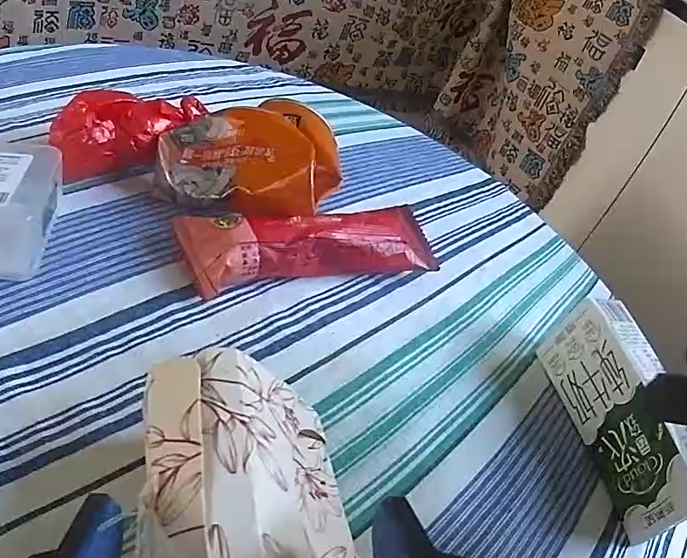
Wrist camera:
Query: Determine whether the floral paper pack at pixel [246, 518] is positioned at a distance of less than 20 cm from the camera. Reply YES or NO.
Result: YES
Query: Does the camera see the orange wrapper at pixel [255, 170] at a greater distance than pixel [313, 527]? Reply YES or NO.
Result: YES
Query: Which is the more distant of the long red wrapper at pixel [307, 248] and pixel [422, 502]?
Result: The long red wrapper at pixel [307, 248]
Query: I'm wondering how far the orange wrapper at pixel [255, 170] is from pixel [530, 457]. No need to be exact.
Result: 18 cm
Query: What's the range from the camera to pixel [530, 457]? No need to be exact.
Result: 23 cm
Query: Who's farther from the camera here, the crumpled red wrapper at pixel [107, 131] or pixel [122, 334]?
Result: The crumpled red wrapper at pixel [107, 131]
